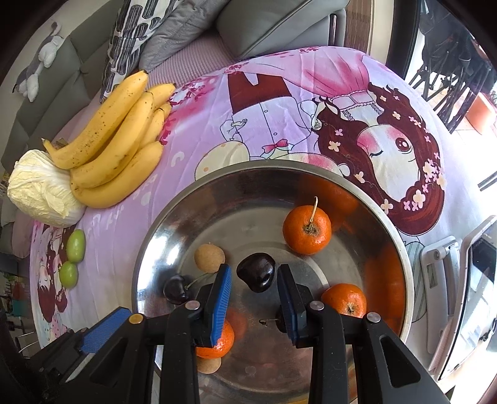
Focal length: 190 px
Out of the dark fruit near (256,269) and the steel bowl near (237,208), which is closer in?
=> the dark fruit
